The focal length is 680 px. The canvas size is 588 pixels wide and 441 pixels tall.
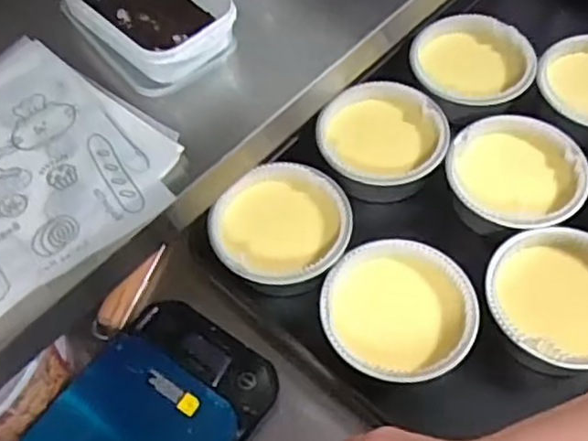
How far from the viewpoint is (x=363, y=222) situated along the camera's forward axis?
2.343 ft

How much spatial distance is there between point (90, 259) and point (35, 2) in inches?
8.91

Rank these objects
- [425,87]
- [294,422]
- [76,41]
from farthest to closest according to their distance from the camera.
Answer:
[425,87], [294,422], [76,41]

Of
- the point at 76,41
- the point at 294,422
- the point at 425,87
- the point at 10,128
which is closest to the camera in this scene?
the point at 10,128

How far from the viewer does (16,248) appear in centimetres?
44.7

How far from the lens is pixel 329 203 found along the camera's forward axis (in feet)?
2.193

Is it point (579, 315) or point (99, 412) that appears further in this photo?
point (579, 315)

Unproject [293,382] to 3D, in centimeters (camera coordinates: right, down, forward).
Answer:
(-0.1, 15.0, 62.7)

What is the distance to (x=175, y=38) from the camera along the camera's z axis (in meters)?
0.534

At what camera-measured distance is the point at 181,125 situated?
0.548 m

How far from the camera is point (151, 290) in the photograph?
64.2 cm

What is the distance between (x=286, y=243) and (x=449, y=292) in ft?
0.529

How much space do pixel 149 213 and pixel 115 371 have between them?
210 mm

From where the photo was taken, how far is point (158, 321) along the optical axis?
2.101 feet

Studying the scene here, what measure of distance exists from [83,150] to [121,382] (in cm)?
22.2

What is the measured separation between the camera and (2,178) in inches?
18.84

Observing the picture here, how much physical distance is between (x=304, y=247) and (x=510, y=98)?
0.911ft

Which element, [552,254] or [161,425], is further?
[552,254]

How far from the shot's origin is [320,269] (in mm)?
628

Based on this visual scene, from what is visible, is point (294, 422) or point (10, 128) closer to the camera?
point (10, 128)

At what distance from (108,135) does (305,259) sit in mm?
250

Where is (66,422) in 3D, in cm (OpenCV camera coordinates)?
(-19.7, 17.5, 58.2)

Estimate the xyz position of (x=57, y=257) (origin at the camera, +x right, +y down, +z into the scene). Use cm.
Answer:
(-15.5, 2.4, 43.8)
